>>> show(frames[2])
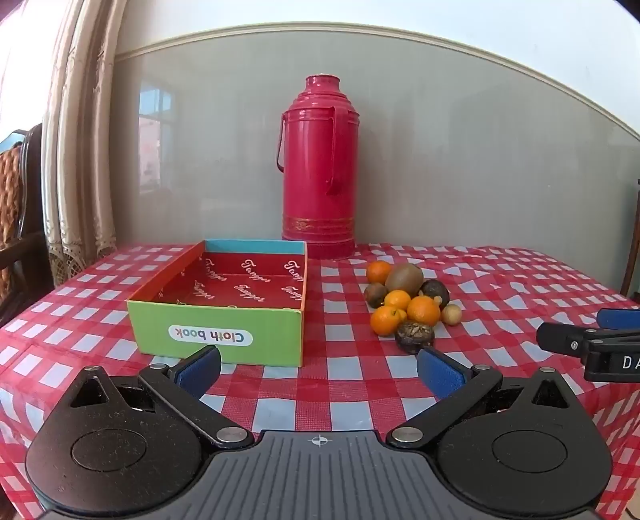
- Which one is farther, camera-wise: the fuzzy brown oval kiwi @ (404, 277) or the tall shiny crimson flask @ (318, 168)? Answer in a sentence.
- That would be the tall shiny crimson flask.
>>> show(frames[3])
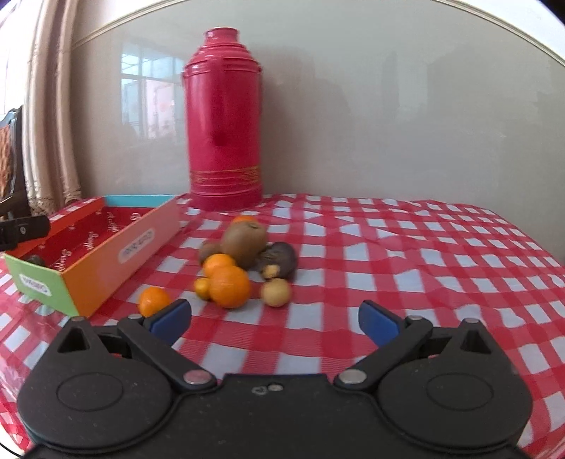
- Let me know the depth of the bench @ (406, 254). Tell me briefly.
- About 31.0 cm.
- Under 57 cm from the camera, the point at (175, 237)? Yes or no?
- Yes
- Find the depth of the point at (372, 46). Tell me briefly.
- Somewhere near 42.7 cm.
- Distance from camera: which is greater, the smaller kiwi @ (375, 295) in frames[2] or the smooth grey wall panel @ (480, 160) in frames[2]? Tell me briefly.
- Farther: the smooth grey wall panel
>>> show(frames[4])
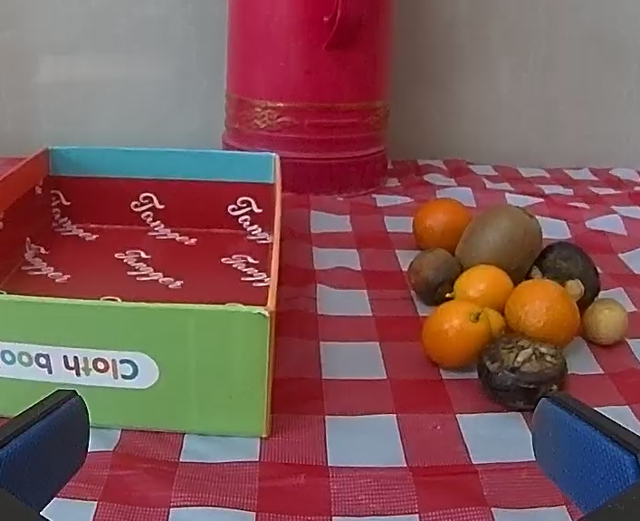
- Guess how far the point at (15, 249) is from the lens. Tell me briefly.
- Approximately 38.4 cm.
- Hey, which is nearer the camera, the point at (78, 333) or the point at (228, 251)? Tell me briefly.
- the point at (78, 333)
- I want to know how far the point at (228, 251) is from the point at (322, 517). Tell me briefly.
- Looks like 23.6 cm.
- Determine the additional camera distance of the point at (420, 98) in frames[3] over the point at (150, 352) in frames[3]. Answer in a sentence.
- It's 39.2 cm farther away.
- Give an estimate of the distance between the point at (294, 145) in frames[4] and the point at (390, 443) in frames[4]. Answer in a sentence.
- It's about 32.5 cm.
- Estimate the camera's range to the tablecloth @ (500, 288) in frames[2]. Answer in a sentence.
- The camera is 42.1 cm from the tablecloth @ (500, 288) in frames[2].
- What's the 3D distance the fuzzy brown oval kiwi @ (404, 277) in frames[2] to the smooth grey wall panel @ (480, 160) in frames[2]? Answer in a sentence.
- The distance is about 50.3 cm.
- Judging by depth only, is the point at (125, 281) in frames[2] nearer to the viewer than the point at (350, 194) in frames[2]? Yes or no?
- Yes
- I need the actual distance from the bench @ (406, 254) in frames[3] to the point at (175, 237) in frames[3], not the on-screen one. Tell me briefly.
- Around 32.7 cm.
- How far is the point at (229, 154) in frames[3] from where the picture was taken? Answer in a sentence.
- It's 43.6 cm away.
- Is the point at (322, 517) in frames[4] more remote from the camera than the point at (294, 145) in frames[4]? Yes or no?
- No
